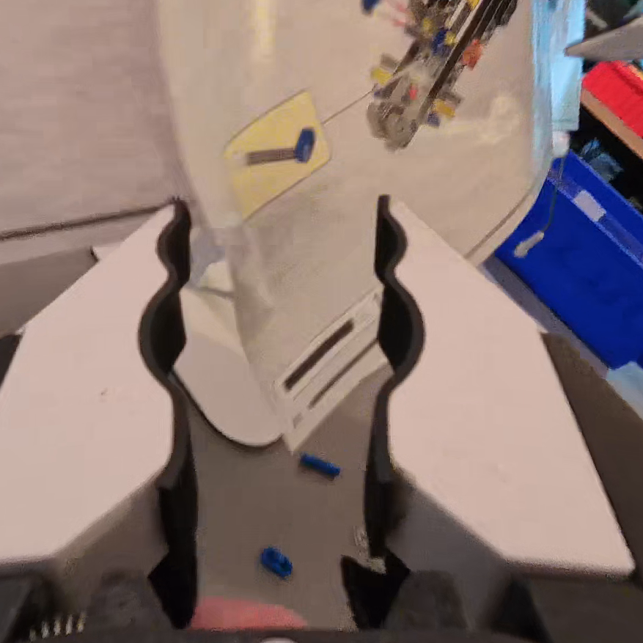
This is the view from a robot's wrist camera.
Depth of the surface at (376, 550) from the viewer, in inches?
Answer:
11.6in from the camera.
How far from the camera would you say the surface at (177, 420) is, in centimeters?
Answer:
That's 7.8cm.
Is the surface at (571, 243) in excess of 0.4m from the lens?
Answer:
Yes
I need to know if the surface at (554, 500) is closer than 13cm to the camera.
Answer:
Yes
